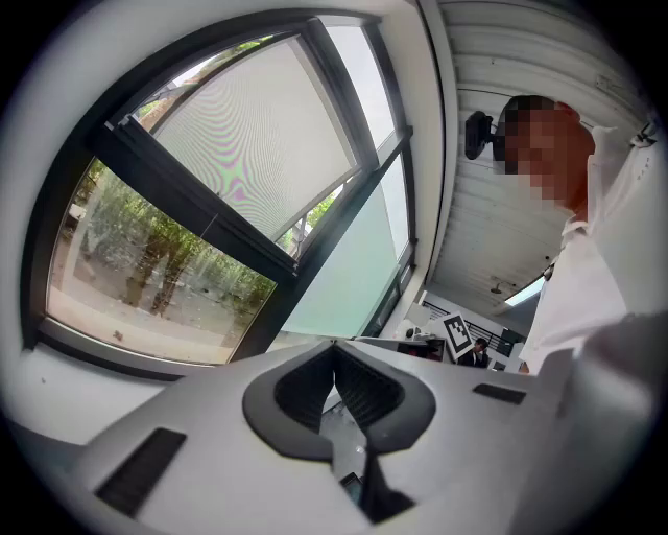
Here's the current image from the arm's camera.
1. Tell me if the roller blind at pixel (x=252, y=137) is nearer to the camera than 100 cm. Write 1 for yes and 0 for no.
1
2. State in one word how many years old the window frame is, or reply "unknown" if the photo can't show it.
unknown
3. What's the camera's distance to the point at (x=372, y=262) (cm)? Tell me briefly.
Somewhere near 157.1 cm.
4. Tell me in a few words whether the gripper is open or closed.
Closed, fingertips together
5. Estimate how far from the lens the point at (x=266, y=249) is. In cm, please. Tell me briefly.
Roughly 56.8 cm from the viewpoint.
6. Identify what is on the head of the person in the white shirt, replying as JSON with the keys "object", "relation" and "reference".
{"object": "black device", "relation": "on", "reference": "person's head"}
7. Quick check: how far is the point at (x=266, y=249) from the roller blind at pixel (x=252, y=137) (cm)? Tell me briefly.
51.5 cm
